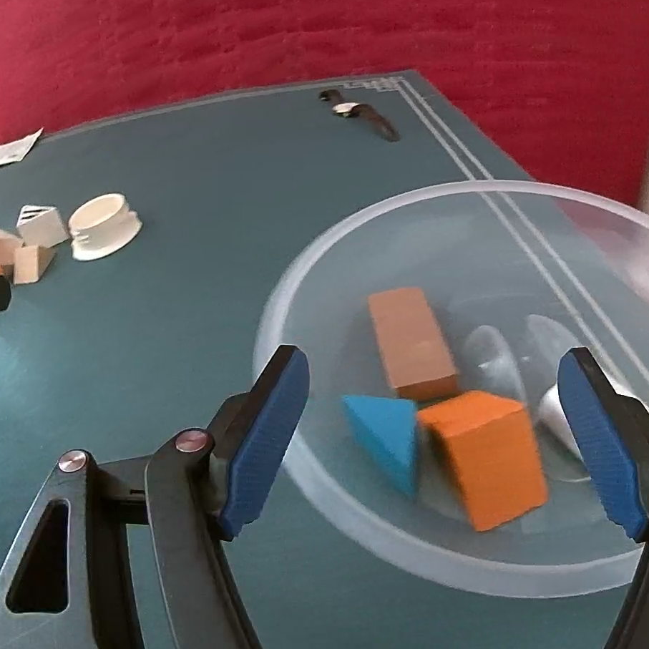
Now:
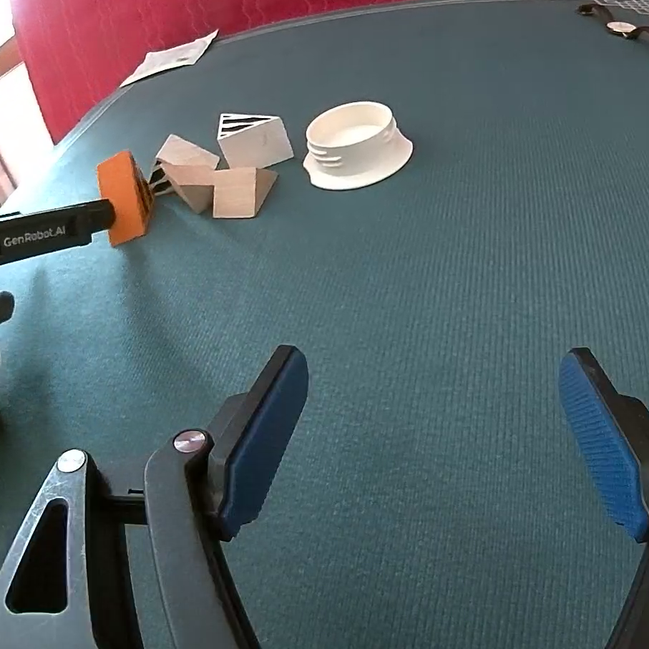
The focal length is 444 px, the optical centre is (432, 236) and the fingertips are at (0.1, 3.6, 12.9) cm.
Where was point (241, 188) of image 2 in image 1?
[29, 260]
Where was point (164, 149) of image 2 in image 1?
out of view
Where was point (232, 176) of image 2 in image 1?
[24, 252]
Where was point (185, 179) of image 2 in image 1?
out of view
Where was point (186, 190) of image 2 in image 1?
out of view
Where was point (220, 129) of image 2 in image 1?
[20, 218]
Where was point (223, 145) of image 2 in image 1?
[21, 230]
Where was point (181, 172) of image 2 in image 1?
out of view
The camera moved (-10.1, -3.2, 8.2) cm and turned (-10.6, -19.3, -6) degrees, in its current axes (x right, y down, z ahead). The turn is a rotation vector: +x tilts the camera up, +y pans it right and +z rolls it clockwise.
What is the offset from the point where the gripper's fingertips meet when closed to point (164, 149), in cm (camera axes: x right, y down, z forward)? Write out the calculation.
In image 1: out of view, so can't triangulate
Depth ≈ 24.8 cm
Right of the camera ≈ -17.5 cm
Down from the camera ≈ -5.7 cm
From the fingertips = (right, down, depth) − fingertips = (-17.5, -5.7, 24.8) − (0.1, 3.6, 12.9) = (-17.6, -9.3, 11.9) cm
If I closed now, would that point be between the fingertips? no
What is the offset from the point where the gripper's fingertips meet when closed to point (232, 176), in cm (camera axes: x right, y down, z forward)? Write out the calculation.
In image 1: (24, 252)
Lens distortion: noticeable, but triangulation still works here
Without the rotation = (24, 252) rotated by (10.6, 19.3, 6) degrees = (241, 146)
Parallax in y = 146 − 176 = -30 px
Pixels from centre = 146 − 236 = -90 px
Depth = (focal length × move down − pixels from centre × move ahead) ÷ parallax = (444 × (-3.2) − (-90) × 8.2) ÷ (-30) = (-1420.8 − (-738)) ÷ (-30) = -682.8 ÷ (-30) = 22.8 cm
Right of the camera ≈ -11.1 cm
Down from the camera ≈ -3.4 cm
From the fingertips = (right, down, depth) − fingertips = (-11.1, -3.4, 22.8) − (0.1, 3.6, 12.9) = (-11.2, -7.0, 9.9) cm
If I closed now, would that point be between the fingertips? no
